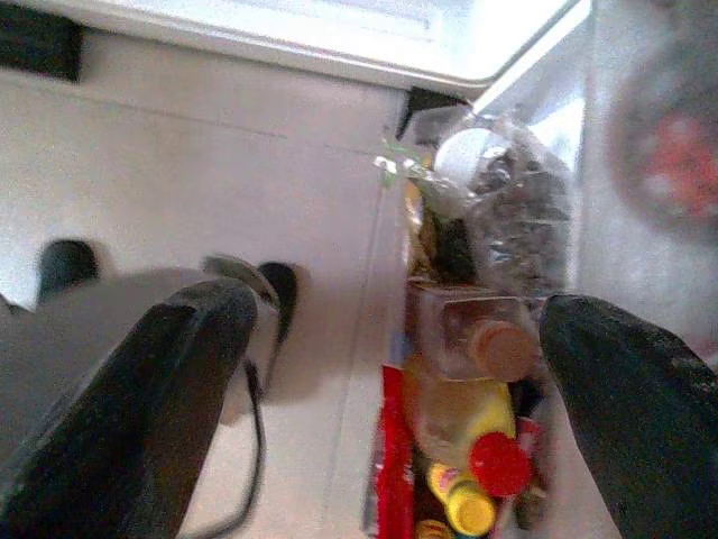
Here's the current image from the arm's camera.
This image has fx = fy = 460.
What's the distance to point [90, 49] from the camera position? I need it in centimetres. Round it.

58

How far does the camera sit from point [622, 500]? I need it in centimetres. Round it.

7

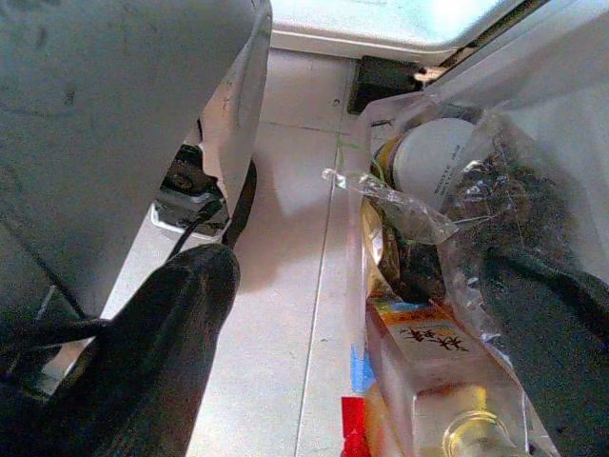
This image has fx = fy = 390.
What's the distance to point [223, 212] from the camera position? I need it in centimetres. Round it.

48

How far does the camera sit from point [307, 150]? I need it in centimetres. Round it.

58

